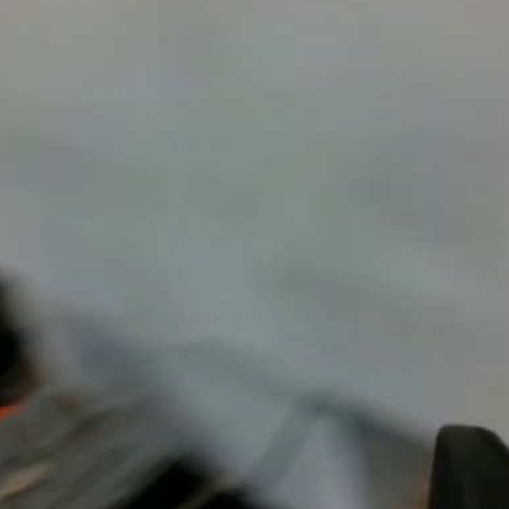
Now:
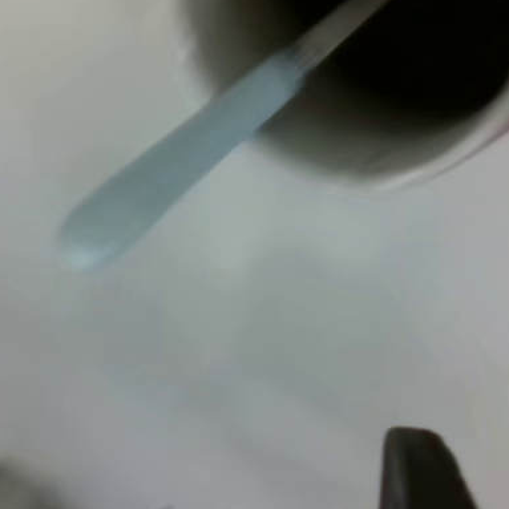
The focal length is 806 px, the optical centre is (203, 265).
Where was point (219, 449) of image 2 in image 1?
[306, 306]
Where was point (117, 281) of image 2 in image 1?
[211, 119]
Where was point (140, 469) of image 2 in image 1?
[227, 338]
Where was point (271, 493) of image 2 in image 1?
[357, 353]
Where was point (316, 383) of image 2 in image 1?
[408, 213]
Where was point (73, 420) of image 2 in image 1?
[166, 288]
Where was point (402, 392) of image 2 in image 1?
[499, 212]
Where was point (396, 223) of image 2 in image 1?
out of view
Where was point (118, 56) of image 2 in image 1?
out of view
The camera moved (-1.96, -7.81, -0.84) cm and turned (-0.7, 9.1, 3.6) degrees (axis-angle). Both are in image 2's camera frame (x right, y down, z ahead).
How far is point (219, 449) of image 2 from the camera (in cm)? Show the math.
In image 1: (306, 306)
Lens distortion: small
Without the rotation = (306, 306) rotated by (0.7, -9.1, -3.6) degrees = (180, 293)
Parallax in y = 293 - 449 = -156 px
Pixels from centre = 293 - 265 = 28 px
Depth = (focal length · move down - pixels from centre · move ahead) / parallax = (806 · (-7.81) - 28 · (-0.84)) / (-156) = (-6294.86 - (-23.52)) / (-156) = -6271.34 / (-156) = 40.2 cm
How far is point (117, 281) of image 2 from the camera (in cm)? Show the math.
In image 1: (211, 119)
Lens distortion: small
Without the rotation = (211, 119) rotated by (0.7, -9.1, -3.6) degrees = (72, 111)
Parallax in y = 111 - 281 = -170 px
Pixels from centre = 111 - 265 = -154 px
Depth = (focal length · move down - pixels from centre · move ahead) / parallax = (806 · (-7.81) - (-154) · (-0.84)) / (-170) = (-6294.86 - 129.36) / (-170) = -6424.22 / (-170) = 37.8 cm
